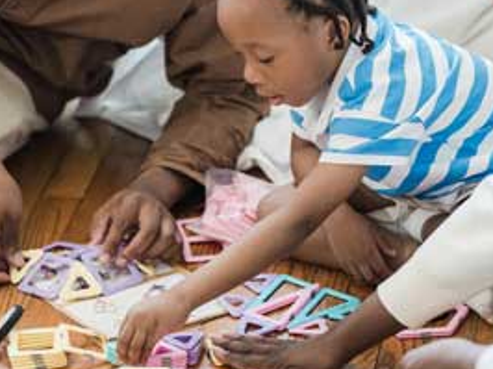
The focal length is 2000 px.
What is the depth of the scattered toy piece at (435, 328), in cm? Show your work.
Edge pixels: (397, 339), (469, 308)
True span ≈ 7.8 cm
Span in the image = √((469 - 397)² + (339 - 308)²) = 78 px
Depth = focal length × true span / span in the image = 2000 × 7.8 / 78 = 200.0 cm
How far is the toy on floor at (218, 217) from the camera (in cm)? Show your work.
Edge pixels: (247, 173), (189, 264)
True span ≈ 11.9 cm
Span in the image = √((247 - 189)² + (264 - 173)²) = 108 px
Depth = focal length × true span / span in the image = 2000 × 11.9 / 108 = 220.4 cm
